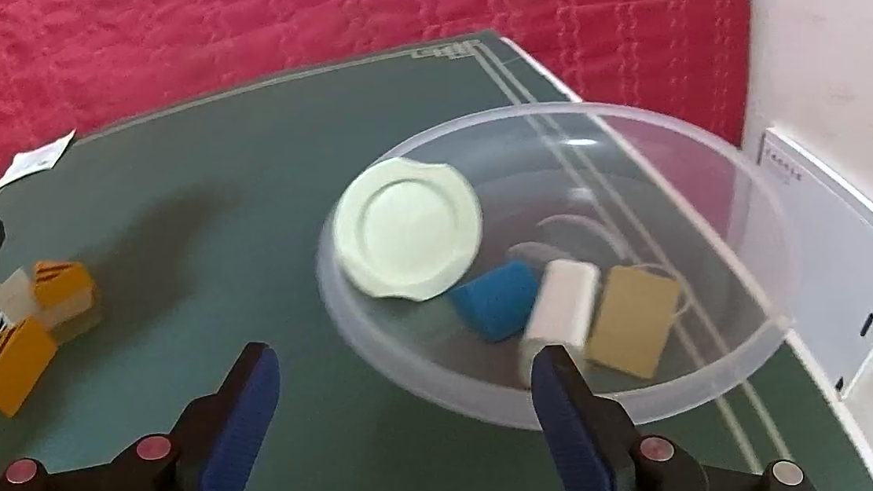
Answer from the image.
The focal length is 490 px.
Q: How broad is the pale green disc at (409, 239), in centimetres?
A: Around 6.9cm across.
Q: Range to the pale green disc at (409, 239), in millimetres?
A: 222mm, roughly.
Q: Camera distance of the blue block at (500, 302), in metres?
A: 0.198m, roughly.
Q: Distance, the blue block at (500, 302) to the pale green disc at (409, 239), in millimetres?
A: It comes to 51mm.
